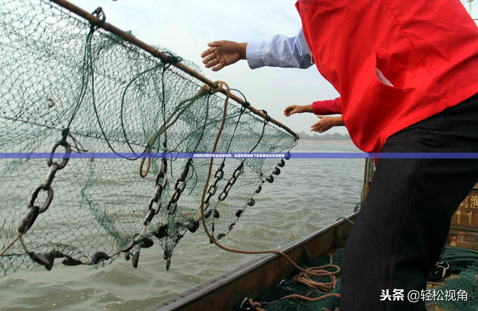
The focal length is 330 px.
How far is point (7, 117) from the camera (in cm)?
132.4
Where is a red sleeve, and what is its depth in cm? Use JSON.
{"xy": [327, 107], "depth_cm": 198.6}
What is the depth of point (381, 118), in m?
0.971
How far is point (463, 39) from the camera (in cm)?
91.0
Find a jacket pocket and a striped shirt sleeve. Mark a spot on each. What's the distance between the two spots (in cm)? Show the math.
Jacket pocket: at (388, 76), depth ≈ 96.6 cm
Striped shirt sleeve: at (280, 52), depth ≈ 144.2 cm
Offset across the image ≈ 33.7 cm
Depth offset = 144.2 − 96.6 = 47.6 cm
Total distance = √(offset across the image² + depth offset²) = √(33.7² + 47.6²) = 58.3 cm
